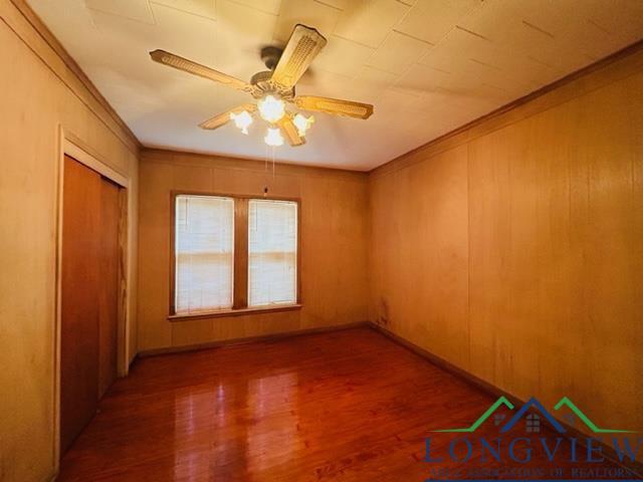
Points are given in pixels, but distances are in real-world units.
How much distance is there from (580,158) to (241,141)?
9.78 feet

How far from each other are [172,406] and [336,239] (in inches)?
111

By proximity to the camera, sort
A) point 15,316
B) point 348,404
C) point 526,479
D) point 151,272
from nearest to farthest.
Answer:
point 15,316
point 526,479
point 348,404
point 151,272

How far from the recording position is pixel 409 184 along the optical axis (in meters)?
3.43

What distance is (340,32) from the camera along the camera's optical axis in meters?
1.42

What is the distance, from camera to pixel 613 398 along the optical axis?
1.64 m

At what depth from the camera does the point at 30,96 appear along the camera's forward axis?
133 centimetres

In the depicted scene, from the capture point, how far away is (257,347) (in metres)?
3.45

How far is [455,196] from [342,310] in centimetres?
236

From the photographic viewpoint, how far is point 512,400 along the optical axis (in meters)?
2.22

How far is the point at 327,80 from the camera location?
1842mm

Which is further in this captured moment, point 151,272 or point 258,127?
point 151,272

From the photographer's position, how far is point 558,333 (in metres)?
1.92

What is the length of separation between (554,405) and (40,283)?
3.41 m

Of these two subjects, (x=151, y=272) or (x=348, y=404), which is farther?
(x=151, y=272)

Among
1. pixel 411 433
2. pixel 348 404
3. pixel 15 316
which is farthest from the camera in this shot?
pixel 348 404

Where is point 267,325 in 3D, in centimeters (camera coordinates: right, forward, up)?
(-76, 372, -120)

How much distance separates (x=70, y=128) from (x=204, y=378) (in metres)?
2.40

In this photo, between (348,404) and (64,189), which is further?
(348,404)

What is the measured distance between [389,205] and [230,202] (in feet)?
7.32

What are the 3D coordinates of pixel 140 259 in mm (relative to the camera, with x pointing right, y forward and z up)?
(-2180, 3166, -223)

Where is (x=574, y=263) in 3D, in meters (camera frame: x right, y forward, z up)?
(1.75, 1.83, -0.16)

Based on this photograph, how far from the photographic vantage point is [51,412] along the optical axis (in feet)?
4.91
